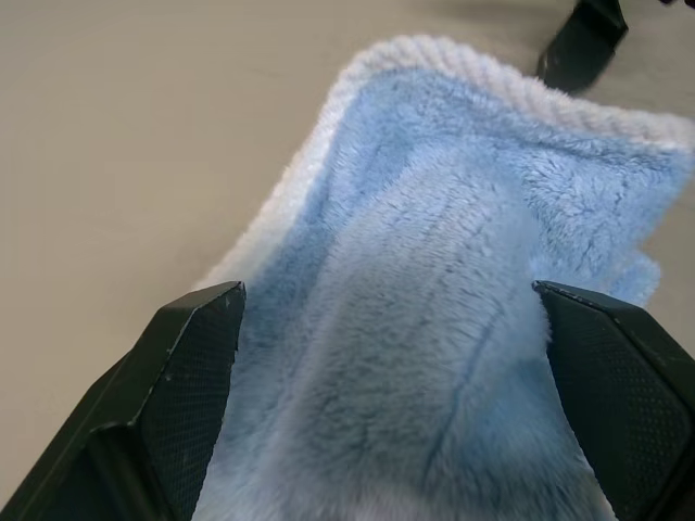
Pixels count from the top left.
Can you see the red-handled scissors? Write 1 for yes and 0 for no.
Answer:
0
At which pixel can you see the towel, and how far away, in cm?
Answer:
[456, 305], 8.5 cm
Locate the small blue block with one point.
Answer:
I don't see the small blue block anywhere in the frame.
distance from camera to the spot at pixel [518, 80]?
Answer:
9.7 cm.
